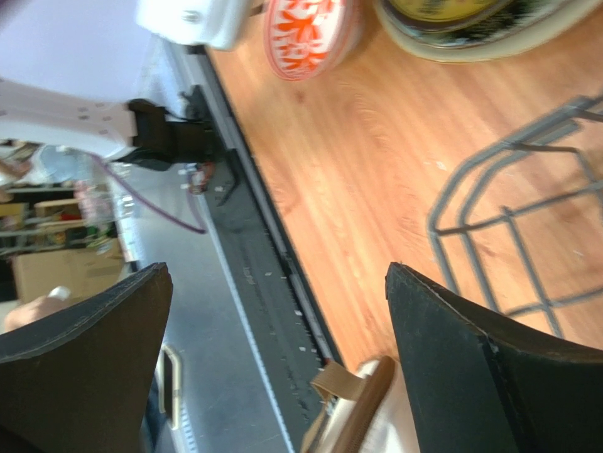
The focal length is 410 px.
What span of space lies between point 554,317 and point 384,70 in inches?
9.63

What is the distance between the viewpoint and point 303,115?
1.527 ft

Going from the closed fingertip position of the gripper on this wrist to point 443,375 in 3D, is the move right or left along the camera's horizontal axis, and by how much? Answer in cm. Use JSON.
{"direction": "right", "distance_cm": 4.3}

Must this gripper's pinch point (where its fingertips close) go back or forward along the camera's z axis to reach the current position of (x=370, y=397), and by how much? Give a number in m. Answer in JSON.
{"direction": "forward", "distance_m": 0.150}

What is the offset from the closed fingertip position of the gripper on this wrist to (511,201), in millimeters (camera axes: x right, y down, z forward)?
(161, -35, 151)

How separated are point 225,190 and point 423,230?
0.34 meters

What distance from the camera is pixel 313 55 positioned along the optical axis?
1.297 feet

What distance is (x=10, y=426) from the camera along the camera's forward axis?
0.06m

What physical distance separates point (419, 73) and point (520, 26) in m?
0.10

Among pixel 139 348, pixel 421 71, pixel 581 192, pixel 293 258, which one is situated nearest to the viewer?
pixel 139 348

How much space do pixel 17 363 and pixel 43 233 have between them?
4.67 m

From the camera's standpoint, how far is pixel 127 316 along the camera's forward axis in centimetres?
10.6

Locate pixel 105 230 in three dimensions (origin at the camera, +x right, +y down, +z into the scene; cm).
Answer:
(-171.7, 3.5, 344.2)

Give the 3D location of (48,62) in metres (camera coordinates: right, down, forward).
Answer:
(-0.484, -0.313, 0.741)

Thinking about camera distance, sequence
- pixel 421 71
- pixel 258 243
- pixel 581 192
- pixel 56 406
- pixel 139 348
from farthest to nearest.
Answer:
pixel 258 243 → pixel 421 71 → pixel 581 192 → pixel 139 348 → pixel 56 406

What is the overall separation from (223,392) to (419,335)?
63.3cm

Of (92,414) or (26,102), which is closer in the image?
(92,414)

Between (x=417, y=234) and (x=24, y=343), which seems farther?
(x=417, y=234)

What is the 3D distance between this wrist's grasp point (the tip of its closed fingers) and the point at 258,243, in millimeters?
406

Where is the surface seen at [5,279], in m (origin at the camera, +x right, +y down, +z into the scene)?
(-2.886, 0.512, 3.769)

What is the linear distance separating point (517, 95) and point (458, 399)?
266 mm

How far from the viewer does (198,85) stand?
0.65 meters

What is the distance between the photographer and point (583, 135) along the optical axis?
0.864 ft

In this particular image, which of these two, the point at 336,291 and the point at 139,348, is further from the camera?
the point at 336,291

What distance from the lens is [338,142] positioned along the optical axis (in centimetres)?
42.7

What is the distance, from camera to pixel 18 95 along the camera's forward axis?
0.40 m

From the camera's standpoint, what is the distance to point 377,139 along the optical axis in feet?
1.27
